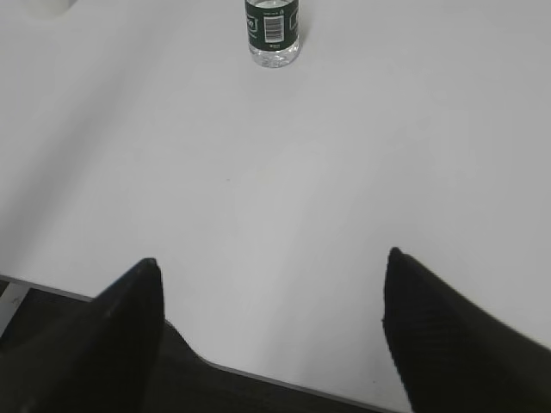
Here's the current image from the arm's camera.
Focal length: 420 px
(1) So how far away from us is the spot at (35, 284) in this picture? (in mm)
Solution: ~335 millimetres
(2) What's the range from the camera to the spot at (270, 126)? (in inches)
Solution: ~16.7 inches
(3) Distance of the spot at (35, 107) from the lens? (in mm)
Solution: ~449 millimetres
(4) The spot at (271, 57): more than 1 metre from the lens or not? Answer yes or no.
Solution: No
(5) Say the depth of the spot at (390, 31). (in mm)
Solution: ~509 millimetres
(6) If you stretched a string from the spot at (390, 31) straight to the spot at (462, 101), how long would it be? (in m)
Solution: ~0.137 metres
